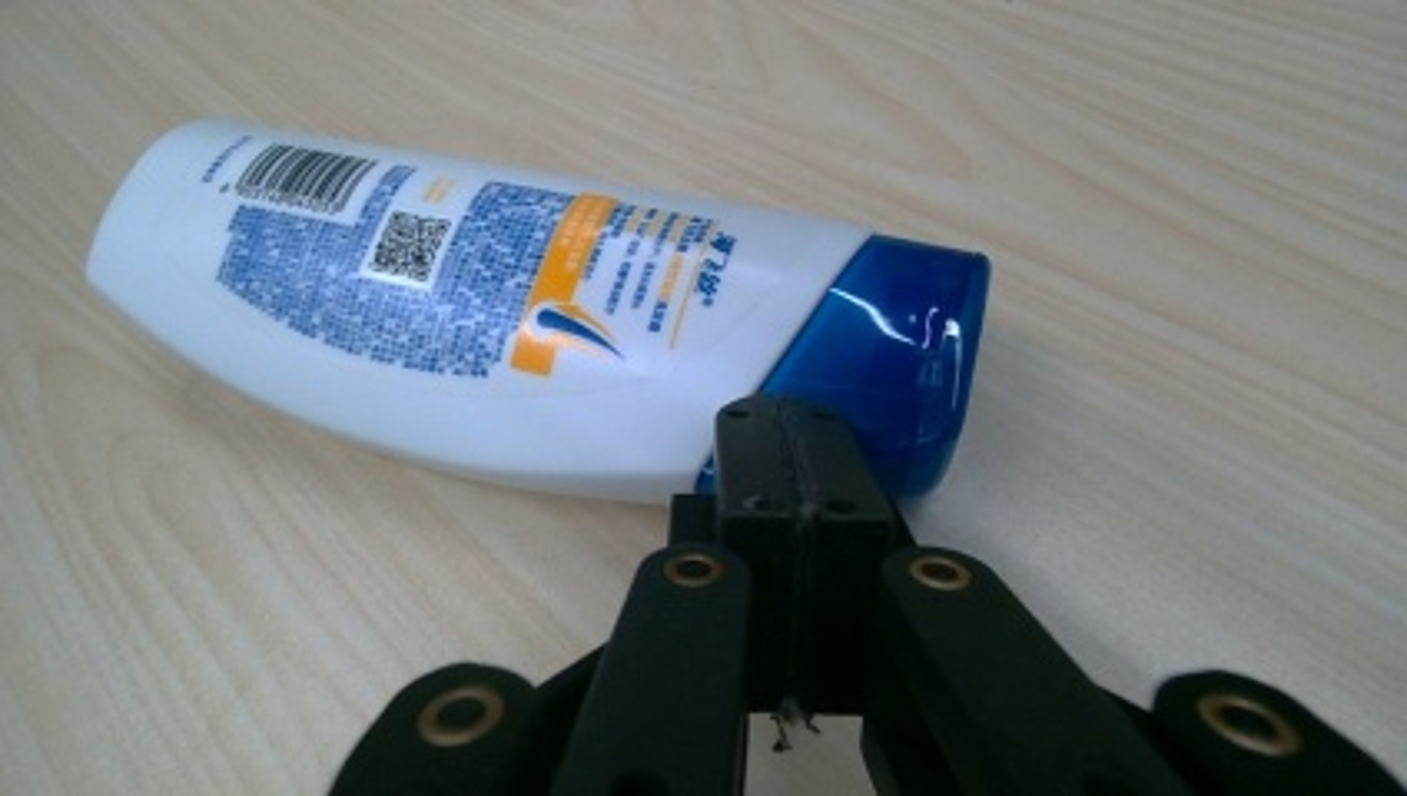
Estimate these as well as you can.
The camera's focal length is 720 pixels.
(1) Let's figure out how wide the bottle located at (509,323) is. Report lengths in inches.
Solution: roughly 2.2in
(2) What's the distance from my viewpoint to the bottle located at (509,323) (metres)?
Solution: About 0.120m.
